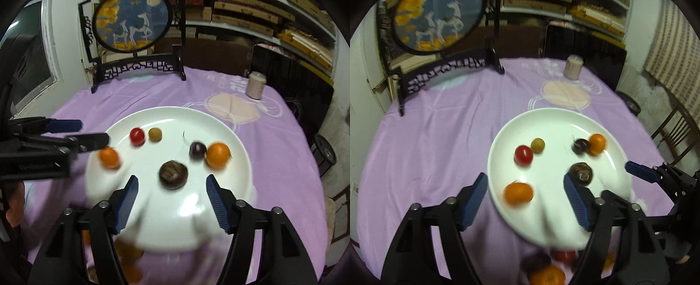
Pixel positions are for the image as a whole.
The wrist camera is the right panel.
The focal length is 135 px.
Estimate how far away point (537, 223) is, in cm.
15.7
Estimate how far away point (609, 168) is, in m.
0.223
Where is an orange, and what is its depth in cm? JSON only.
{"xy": [518, 192], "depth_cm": 15.4}
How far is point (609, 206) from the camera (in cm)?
6.5
